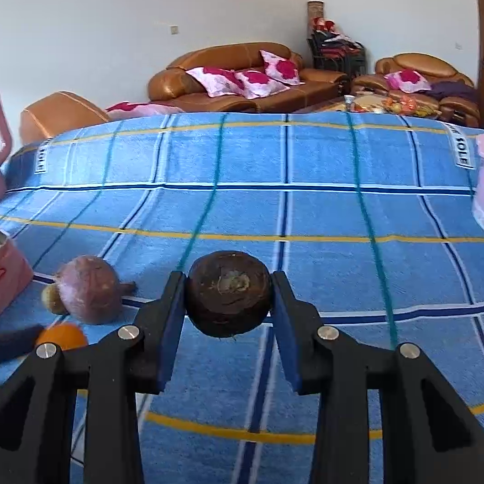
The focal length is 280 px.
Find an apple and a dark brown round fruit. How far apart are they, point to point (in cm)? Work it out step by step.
Apple: at (91, 289), depth: about 15.7 cm
Dark brown round fruit: at (229, 292), depth: about 10.5 cm
Offset across the image: about 8.8 cm
Depth offset = 15.7 - 10.5 = 5.2 cm
Total distance = sqrt(offset across the image^2 + depth offset^2) = sqrt(8.8^2 + 5.2^2) = 10.2 cm
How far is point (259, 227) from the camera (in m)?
0.250
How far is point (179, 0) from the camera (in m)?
2.193
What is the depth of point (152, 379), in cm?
6.4
